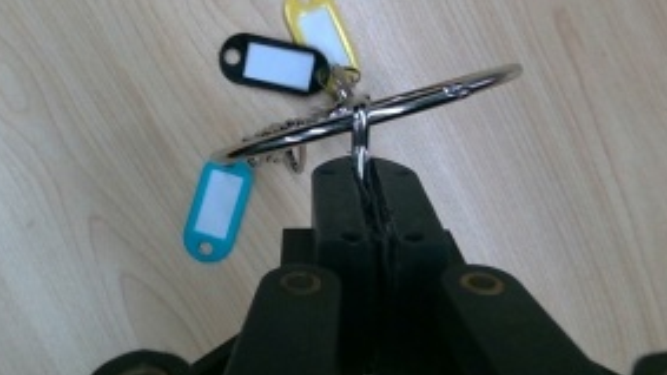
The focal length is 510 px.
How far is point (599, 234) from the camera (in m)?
0.233
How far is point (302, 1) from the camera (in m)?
0.219
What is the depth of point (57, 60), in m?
0.215
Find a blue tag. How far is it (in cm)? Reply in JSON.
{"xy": [222, 182], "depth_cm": 21.3}
